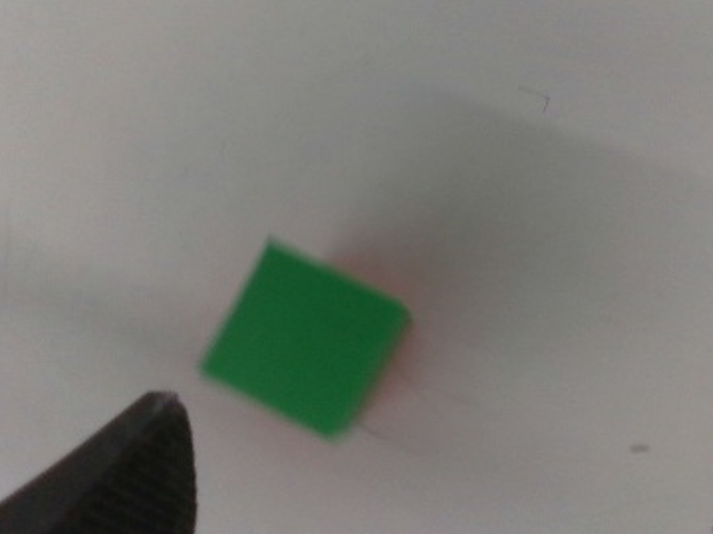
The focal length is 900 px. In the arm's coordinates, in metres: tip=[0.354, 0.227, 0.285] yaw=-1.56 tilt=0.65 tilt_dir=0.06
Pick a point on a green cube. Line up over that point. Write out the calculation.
Green cube: at (302, 346)
Spot straight below the gripper: (445, 489)
Gap right in the image ≈ -0.045 m
Gap up in the image ≈ 0.041 m
Image right, in the arm's axes = (cos(yaw), sin(yaw)) = (cos(-1.56), sin(-1.56)) = (0.011, -1.000)
Image up, in the arm's axes = (-sin(yaw), cos(yaw)) = (1.000, 0.011)
Move = gap right × image right + gap up × image up = -0.045 × (0.011, -1.000) + 0.041 × (1.000, 0.011) = (0.041, 0.045) m
Goal = tip + move = (0.354, 0.227) + (0.041, 0.045) = (0.395, 0.272) m
Distance to move = √(0.041² + 0.045²) = 0.061 m
Lined up before moving (within 0.02 m)? 0.061 ≥ 0.02, so no
